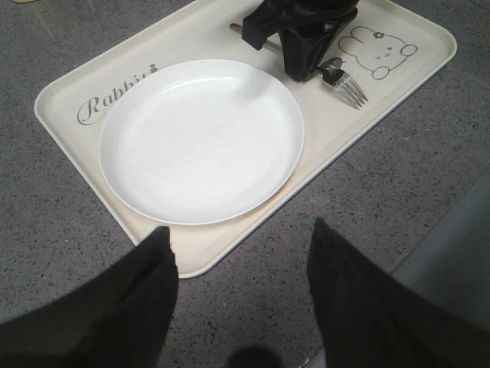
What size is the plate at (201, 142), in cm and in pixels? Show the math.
True span ≈ 18.3 cm
Edge pixels: (99, 142), (302, 142)
Span in pixels = 302 - 99 = 203 px
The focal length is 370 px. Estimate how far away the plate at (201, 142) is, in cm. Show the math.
Distance from the camera = focal length * true span / span in pixels = 370 * 18.3 / 203 = 33.4 cm
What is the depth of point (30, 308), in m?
0.28
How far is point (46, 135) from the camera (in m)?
0.38
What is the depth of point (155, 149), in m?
0.35
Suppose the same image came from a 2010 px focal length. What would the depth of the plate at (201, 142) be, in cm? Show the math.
Distance from the camera = focal length * true span / span in pixels = 2010 * 18.3 / 203 = 181.2 cm
